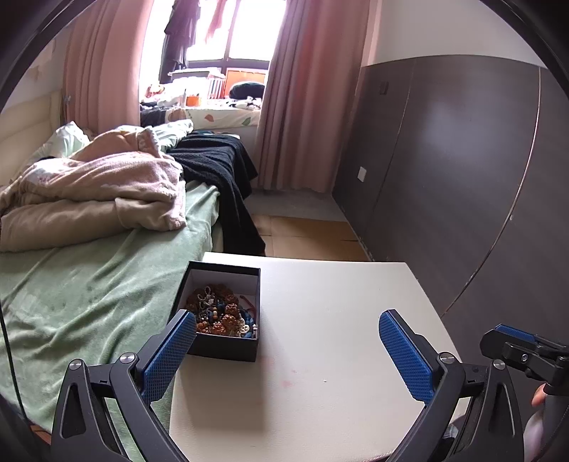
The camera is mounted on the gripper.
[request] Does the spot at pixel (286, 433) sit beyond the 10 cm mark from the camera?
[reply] Yes.
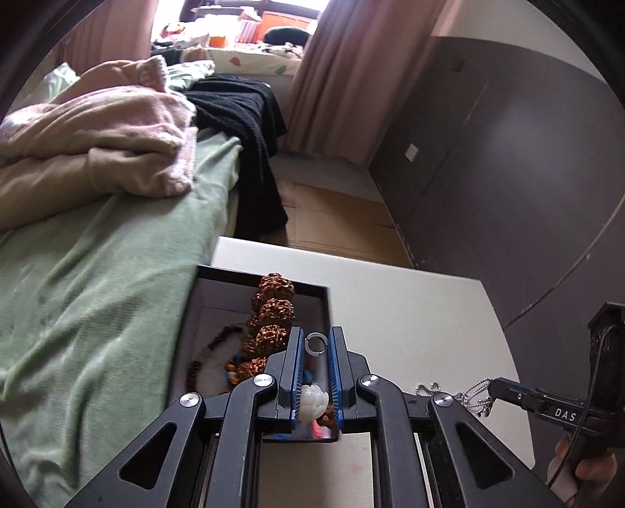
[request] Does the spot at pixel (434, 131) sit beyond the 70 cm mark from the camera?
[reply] Yes.
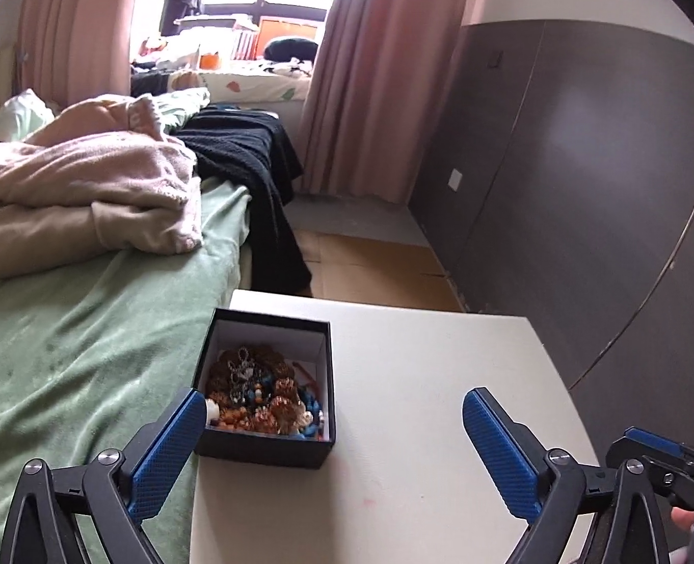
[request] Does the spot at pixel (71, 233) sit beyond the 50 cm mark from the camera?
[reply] No.
